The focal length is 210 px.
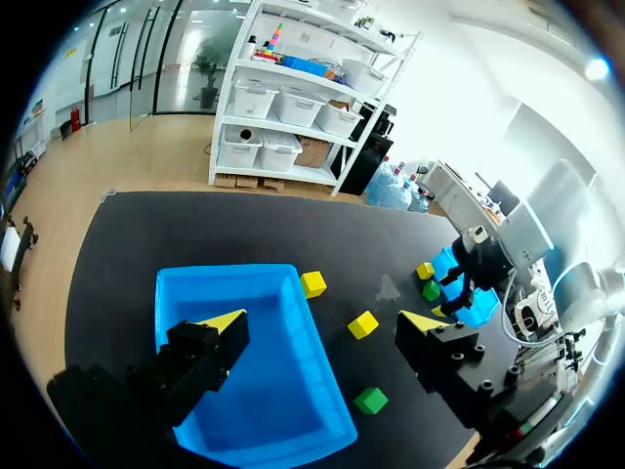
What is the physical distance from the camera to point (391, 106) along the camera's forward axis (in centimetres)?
157.9

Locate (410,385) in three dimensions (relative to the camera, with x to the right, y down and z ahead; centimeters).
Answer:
(15.0, 24.8, 25.8)

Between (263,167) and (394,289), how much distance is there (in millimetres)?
1406

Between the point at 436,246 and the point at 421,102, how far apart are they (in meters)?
2.471

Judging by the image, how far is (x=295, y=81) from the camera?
1.337 meters

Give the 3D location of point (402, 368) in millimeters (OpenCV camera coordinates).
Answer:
(136, 220, 277)

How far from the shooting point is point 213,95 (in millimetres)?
2029

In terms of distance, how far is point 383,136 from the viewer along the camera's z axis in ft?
5.302

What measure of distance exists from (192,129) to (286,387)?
105.17 inches

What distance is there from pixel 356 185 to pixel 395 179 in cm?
38.1

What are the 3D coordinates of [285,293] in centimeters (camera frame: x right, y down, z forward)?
(-4.8, 7.3, 26.3)

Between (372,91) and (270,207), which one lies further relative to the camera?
(372,91)

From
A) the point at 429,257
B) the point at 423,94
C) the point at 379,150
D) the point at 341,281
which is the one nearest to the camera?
the point at 341,281

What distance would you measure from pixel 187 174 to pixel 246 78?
92.0 centimetres

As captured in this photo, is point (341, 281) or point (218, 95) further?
point (218, 95)

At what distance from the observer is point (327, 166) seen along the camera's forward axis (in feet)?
6.277

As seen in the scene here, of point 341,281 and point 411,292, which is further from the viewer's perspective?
point 411,292

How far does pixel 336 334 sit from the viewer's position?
0.285 m

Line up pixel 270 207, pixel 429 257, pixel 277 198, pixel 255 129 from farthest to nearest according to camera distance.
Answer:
pixel 255 129 → pixel 429 257 → pixel 277 198 → pixel 270 207

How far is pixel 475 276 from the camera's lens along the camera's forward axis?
27.8cm

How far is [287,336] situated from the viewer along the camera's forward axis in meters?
0.253

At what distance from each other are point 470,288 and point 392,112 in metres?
1.798

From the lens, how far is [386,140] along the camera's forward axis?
1615 mm
